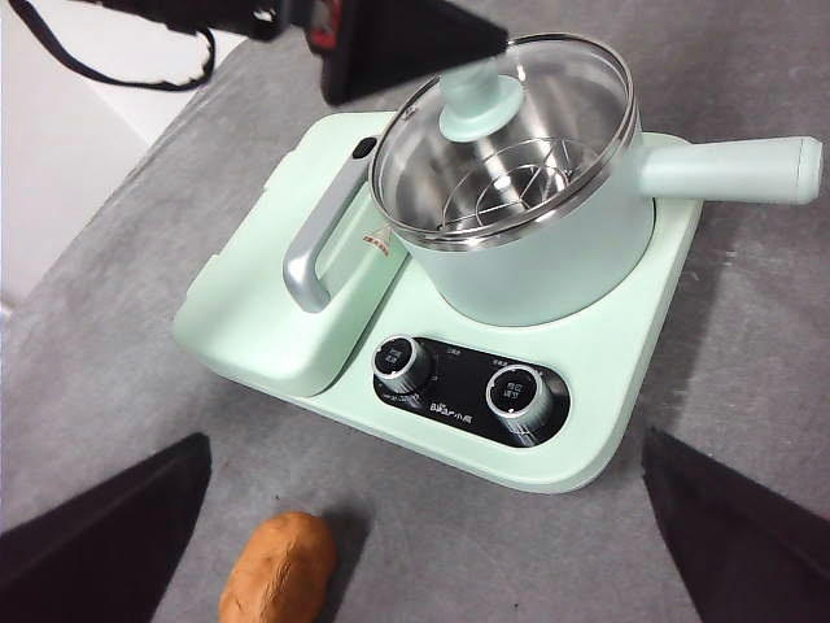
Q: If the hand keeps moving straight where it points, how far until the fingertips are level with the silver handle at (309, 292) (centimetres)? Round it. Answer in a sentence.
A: Projected onto the approach axis, the distance from the fingertips to the silver handle at (309, 292) comes to 26cm.
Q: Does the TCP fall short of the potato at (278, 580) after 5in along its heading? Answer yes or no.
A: yes
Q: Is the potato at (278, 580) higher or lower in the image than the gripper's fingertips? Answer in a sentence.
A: The potato at (278, 580) is lower in the image.
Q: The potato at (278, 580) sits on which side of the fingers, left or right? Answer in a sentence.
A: Aligning the TCP with the potato at (278, 580) requires a shift to the left.
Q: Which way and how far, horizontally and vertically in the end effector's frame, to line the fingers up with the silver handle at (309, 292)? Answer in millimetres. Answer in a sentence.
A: The sideways and vertical offset from the gripper's axis to the silver handle at (309, 292) is 77mm left and 58mm down.
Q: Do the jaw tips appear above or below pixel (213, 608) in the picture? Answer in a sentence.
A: The jaw tips appear above pixel (213, 608) in the picture.
